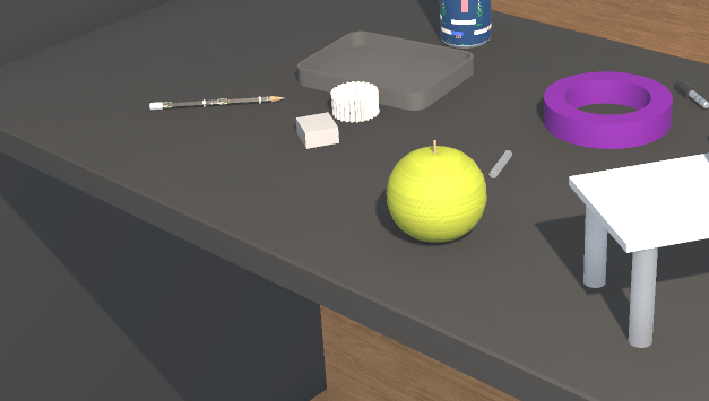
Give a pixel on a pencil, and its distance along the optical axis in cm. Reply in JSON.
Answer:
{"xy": [214, 102], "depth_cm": 127.0}

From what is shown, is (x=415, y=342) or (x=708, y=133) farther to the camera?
(x=708, y=133)

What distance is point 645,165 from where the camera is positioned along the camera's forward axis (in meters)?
0.933

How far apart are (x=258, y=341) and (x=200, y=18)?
1.777 feet

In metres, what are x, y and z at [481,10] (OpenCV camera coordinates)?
(0.130, -0.194, 1.346)

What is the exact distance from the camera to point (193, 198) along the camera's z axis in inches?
43.72

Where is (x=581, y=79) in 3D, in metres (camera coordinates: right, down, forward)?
(0.210, -0.112, 1.221)

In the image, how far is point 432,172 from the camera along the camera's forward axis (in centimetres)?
98.5

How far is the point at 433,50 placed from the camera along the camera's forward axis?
1.332m

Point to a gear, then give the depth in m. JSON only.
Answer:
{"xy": [355, 102], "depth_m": 1.213}

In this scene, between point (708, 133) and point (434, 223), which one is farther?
point (708, 133)

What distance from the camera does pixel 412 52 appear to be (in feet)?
4.425

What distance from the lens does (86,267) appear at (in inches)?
61.80

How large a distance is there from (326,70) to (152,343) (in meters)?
0.534

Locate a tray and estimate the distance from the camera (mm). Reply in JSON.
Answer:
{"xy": [388, 68], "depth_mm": 1324}

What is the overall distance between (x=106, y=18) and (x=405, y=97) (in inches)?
16.74

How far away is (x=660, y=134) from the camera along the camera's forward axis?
1.159 meters

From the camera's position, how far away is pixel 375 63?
133.6cm

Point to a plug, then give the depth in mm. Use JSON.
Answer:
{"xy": [691, 93], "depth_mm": 1220}

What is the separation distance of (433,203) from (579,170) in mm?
190
